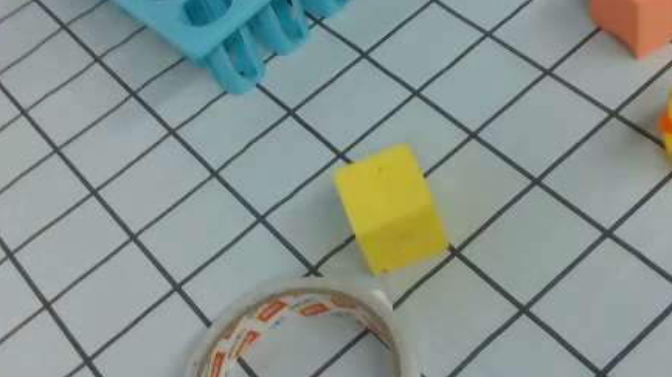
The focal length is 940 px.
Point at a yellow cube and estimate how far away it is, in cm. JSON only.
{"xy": [385, 193], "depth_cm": 37.5}
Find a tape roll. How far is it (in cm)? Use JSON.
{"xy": [261, 312], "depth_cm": 38.2}
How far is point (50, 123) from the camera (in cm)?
49.3
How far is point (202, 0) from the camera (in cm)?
45.8
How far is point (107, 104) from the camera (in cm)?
49.3
